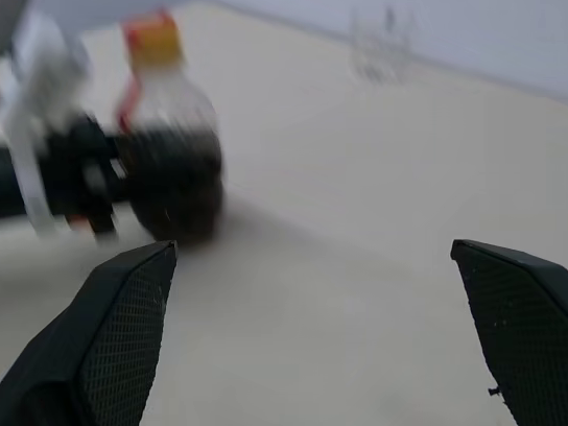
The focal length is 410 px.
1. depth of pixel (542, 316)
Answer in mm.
71 mm.
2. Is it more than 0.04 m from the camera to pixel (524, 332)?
Yes.
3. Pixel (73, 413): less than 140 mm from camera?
Yes.
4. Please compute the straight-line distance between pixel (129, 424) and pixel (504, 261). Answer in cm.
7.7 cm.
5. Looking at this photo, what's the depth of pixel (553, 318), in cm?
6.8 cm.
